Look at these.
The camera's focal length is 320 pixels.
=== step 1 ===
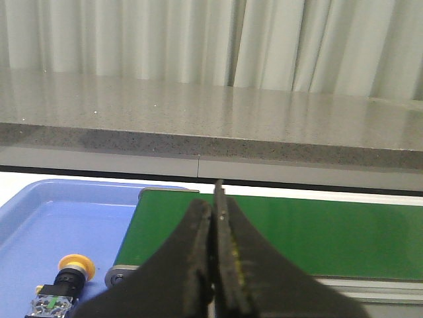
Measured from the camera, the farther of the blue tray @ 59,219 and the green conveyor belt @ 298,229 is the blue tray.
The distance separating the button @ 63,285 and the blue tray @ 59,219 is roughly 0.168 metres.
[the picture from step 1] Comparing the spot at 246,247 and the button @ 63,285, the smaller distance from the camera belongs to the spot at 246,247.
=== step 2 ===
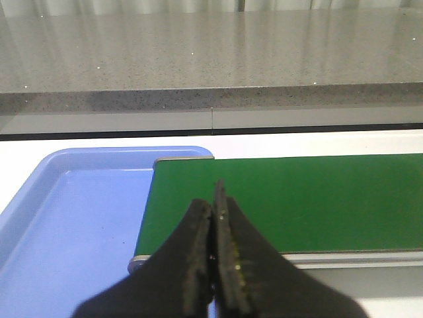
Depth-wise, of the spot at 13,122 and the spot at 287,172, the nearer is the spot at 287,172.
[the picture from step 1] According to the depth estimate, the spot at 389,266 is 0.325 metres from the camera.
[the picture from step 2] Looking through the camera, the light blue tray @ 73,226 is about 0.412 metres away.
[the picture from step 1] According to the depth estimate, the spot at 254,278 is 0.064 metres from the camera.
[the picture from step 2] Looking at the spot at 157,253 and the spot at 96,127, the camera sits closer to the spot at 157,253.
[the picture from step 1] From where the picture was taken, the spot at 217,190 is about 0.146 metres away.
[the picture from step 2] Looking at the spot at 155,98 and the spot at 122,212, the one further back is the spot at 155,98.
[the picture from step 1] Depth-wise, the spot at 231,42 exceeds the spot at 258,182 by 0.402 metres.
